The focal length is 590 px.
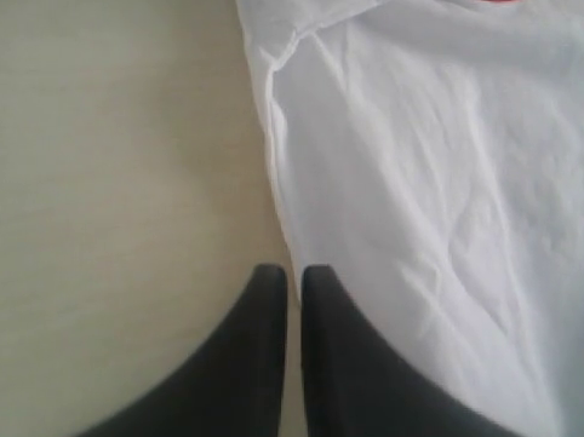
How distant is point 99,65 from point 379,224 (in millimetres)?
100

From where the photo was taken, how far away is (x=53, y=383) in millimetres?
170

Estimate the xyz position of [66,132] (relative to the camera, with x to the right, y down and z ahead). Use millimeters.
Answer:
(-65, -25, 173)

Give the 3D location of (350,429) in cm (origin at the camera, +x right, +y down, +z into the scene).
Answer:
(0.7, 2.4, 7.0)

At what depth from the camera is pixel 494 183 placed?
0.729ft

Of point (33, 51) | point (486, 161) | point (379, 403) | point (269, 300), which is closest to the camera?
point (379, 403)

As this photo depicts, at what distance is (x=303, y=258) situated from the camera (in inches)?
7.55

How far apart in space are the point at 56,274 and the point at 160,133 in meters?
0.05

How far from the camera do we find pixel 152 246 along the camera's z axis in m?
0.18

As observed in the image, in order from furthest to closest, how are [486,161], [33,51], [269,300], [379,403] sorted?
[486,161], [33,51], [269,300], [379,403]

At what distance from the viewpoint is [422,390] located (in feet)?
0.26

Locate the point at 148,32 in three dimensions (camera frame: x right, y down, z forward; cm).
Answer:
(-4.4, -5.7, 18.3)

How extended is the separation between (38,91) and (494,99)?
15.9 cm

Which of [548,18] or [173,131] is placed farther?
[548,18]

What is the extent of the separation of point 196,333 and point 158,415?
111 mm

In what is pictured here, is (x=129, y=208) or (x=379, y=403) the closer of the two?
(x=379, y=403)

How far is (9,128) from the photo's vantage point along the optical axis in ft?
0.56

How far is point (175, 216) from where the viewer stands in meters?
0.18

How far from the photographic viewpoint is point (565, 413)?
9.04 inches

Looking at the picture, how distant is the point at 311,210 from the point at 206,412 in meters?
0.12

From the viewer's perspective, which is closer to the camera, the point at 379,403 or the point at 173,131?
the point at 379,403

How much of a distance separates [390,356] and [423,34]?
150 mm

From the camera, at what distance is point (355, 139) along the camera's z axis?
196mm
